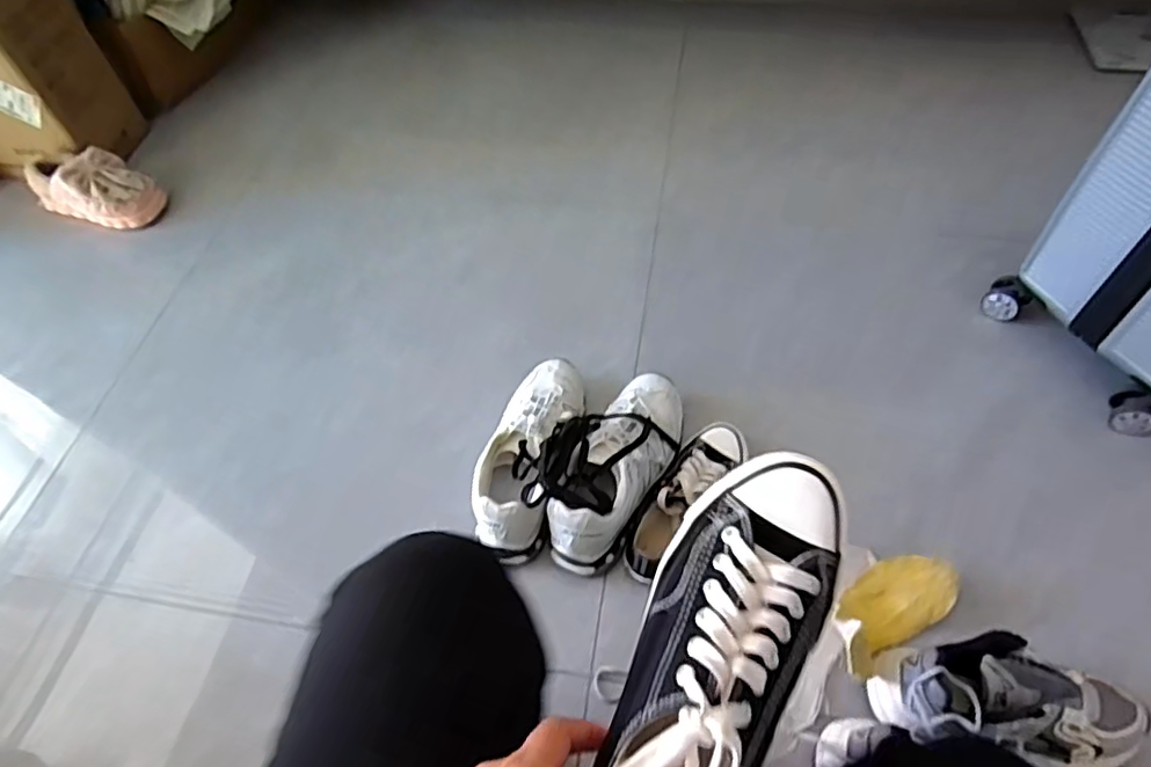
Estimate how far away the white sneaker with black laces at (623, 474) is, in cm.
84.8
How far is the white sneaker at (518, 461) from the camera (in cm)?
87.7
